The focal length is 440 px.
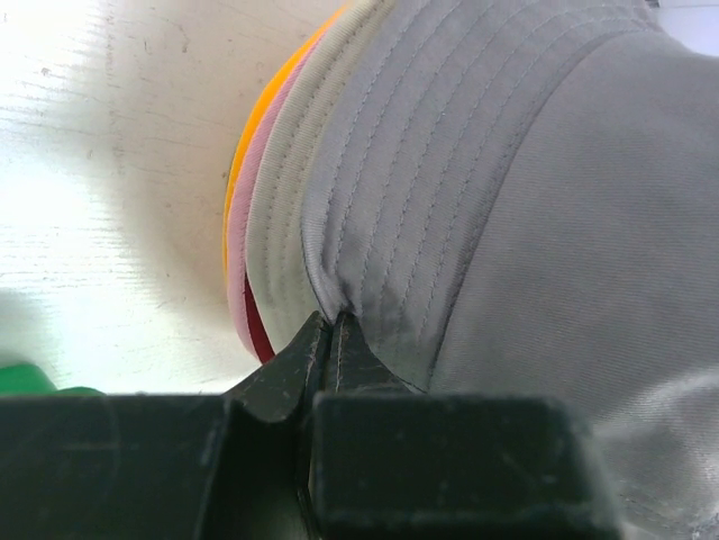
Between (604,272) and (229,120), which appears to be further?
(229,120)

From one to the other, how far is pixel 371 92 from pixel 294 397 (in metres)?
0.089

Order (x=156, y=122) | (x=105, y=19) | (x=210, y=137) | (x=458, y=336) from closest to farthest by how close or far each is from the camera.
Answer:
(x=458, y=336) < (x=105, y=19) < (x=156, y=122) < (x=210, y=137)

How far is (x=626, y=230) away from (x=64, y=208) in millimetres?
212

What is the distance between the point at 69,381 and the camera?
0.218m

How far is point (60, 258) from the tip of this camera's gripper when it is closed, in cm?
13.6

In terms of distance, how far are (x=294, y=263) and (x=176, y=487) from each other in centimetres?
11.1

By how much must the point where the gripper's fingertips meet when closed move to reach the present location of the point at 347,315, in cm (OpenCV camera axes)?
(0.4, -0.4, -1.2)

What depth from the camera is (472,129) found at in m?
0.128

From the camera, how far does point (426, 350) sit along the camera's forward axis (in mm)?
134

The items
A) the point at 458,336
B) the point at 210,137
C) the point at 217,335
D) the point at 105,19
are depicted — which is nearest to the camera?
the point at 458,336

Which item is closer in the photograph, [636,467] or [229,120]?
[636,467]

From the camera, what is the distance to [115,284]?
21.8cm

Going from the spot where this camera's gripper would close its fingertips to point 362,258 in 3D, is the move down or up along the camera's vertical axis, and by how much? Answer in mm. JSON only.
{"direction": "up", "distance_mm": 21}

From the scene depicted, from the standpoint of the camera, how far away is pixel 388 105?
0.127 metres

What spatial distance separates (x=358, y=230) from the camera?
130mm

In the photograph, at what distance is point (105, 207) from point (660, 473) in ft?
0.744

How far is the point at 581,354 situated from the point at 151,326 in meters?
0.212

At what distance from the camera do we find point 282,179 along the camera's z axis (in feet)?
0.445

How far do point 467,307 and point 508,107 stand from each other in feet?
0.194

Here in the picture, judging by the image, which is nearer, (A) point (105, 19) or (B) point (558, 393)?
(B) point (558, 393)

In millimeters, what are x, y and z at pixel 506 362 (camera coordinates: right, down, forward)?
(42, 24, 120)

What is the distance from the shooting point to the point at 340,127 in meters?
0.126

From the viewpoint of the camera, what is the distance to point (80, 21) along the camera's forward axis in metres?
0.173

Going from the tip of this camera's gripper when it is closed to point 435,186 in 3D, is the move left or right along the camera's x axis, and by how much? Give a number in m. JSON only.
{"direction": "right", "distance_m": 0.030}

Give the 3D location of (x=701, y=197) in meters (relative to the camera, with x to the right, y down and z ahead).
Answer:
(0.085, -0.019, 0.105)

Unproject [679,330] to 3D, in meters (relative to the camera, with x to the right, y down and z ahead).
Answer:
(0.076, 0.013, 0.101)
